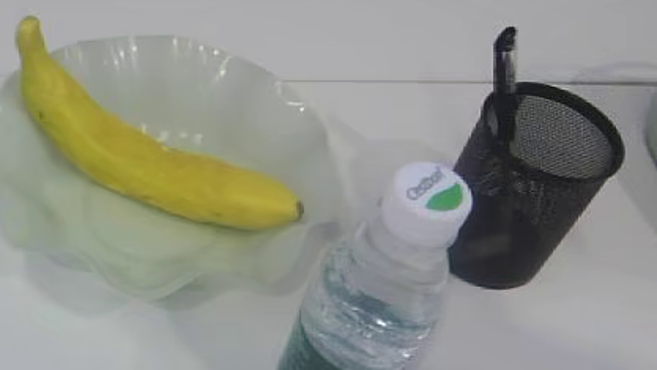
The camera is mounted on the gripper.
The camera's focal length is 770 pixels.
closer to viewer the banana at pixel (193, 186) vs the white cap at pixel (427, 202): the white cap
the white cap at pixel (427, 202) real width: 3.0 centimeters
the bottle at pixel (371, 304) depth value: 33.0 centimeters
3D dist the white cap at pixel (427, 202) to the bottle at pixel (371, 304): 5.7 centimeters
